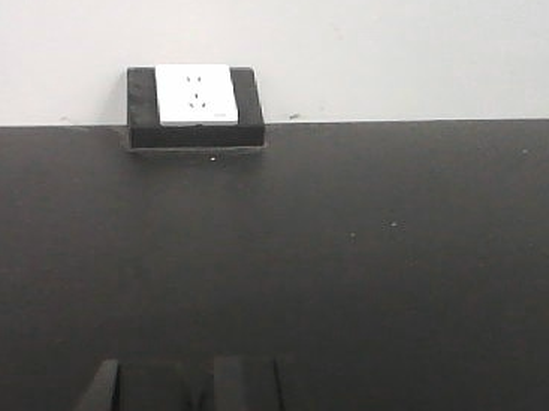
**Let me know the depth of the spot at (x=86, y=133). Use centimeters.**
80.7 cm.

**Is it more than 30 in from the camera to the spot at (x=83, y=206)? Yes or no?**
No.

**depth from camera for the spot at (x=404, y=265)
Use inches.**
22.4 in.

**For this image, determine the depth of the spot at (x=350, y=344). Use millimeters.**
461 mm.

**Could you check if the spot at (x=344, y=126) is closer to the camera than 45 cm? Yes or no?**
No.

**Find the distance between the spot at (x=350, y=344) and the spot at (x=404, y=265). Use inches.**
4.9 in.

